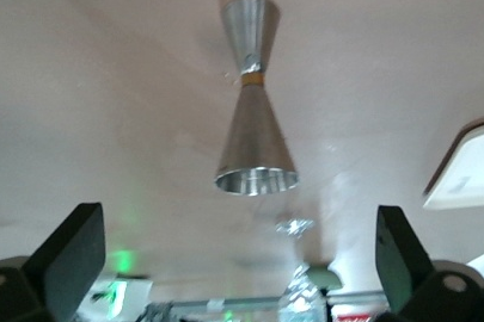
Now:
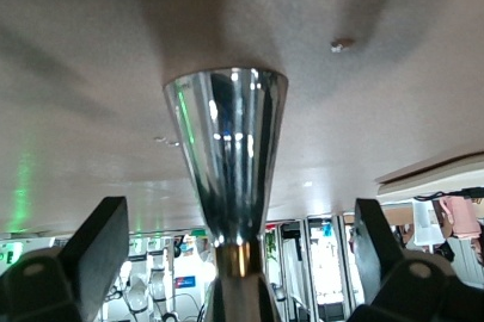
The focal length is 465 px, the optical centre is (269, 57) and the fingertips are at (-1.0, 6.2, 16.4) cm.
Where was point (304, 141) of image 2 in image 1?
[312, 87]
